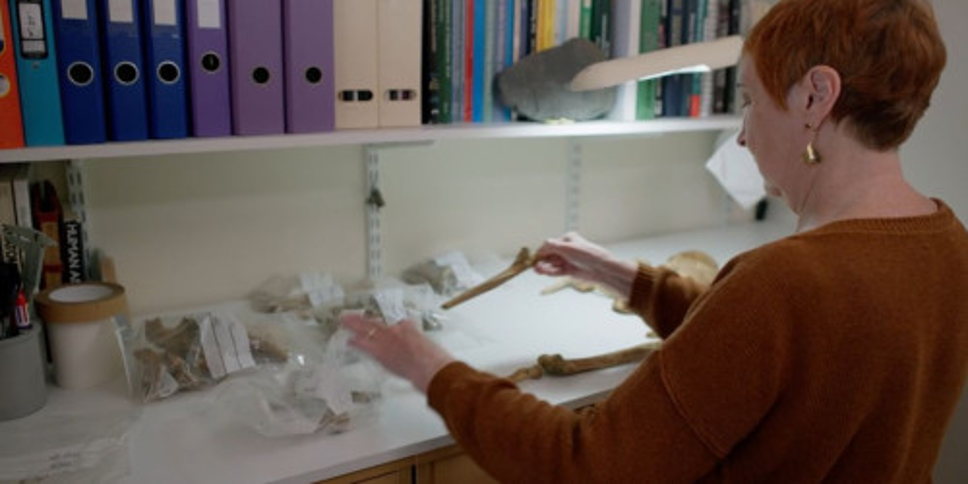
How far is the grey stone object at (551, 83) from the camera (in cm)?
154.1
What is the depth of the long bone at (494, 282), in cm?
154.0
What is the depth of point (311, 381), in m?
1.20
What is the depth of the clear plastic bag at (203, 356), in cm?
130.5
